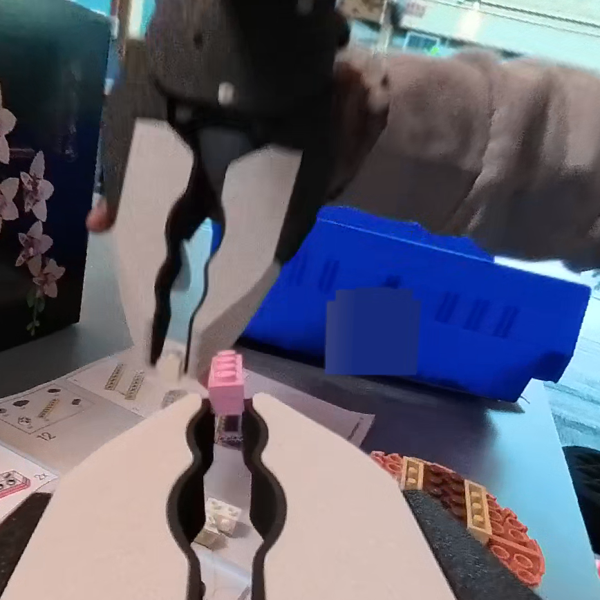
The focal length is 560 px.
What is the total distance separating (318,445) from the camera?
10.4 cm

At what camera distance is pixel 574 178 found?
350 mm

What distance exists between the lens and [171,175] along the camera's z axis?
0.226 meters

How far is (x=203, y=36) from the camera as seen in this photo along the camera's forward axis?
0.768ft

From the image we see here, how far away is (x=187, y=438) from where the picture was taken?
104mm

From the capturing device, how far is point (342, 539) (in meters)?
0.080

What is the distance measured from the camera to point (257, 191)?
22.6cm

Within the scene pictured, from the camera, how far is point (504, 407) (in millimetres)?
497

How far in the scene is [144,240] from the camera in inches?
8.68
